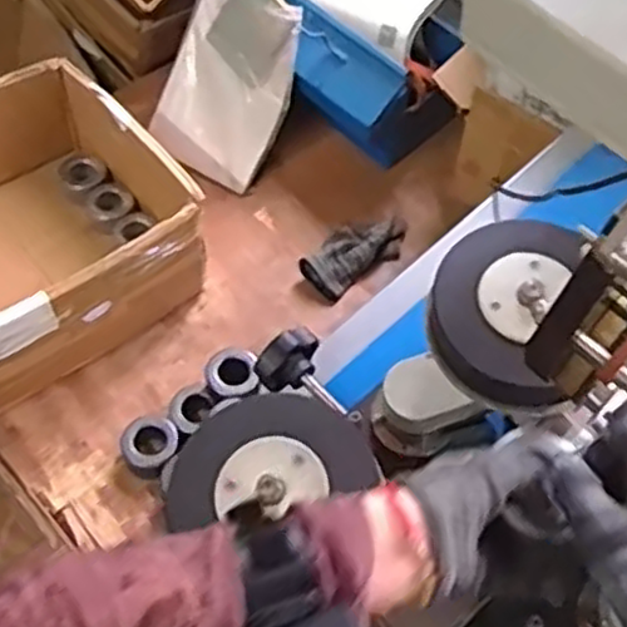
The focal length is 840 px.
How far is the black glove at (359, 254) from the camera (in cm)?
113.5
